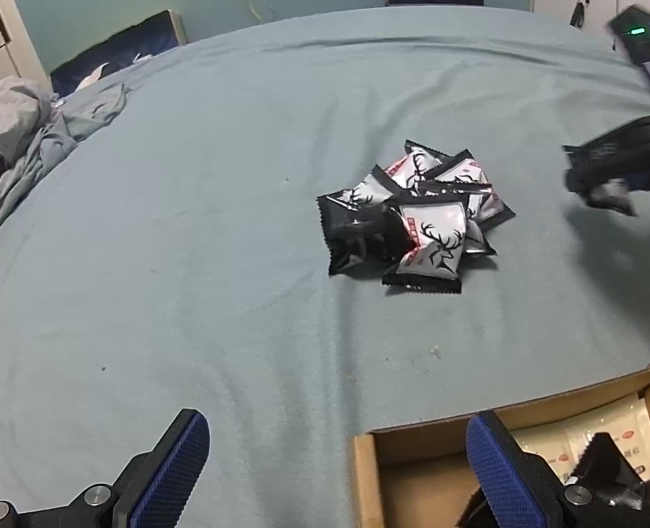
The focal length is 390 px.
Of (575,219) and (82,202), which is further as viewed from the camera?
(82,202)

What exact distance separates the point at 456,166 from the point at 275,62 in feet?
1.377

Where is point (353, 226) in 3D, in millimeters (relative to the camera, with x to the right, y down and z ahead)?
(18, -24, 249)

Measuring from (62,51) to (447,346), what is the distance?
214.4 cm

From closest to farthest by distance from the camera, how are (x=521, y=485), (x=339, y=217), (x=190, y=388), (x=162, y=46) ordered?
(x=521, y=485), (x=190, y=388), (x=339, y=217), (x=162, y=46)

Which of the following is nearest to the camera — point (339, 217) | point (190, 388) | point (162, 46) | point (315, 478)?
point (315, 478)

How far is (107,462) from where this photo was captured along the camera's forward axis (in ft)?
0.647

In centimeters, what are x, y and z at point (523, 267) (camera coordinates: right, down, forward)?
(14.2, 0.0, 25.5)

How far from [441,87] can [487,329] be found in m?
0.346

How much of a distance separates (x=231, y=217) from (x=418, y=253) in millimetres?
167

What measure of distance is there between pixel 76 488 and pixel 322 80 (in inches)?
20.56

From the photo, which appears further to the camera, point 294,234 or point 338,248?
point 294,234

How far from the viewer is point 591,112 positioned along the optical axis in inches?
15.49

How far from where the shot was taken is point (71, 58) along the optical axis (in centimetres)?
144.3

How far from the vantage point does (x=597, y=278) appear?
240 millimetres

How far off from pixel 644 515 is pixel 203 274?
0.292 metres

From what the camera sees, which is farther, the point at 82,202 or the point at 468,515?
the point at 82,202

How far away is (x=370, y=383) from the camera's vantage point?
0.216 meters

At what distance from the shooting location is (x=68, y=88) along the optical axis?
1.457 m

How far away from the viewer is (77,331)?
0.271m

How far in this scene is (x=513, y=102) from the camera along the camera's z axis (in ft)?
1.356

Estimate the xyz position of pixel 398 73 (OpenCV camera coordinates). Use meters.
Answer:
(0.096, -0.264, 0.484)

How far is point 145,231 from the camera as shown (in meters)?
0.335
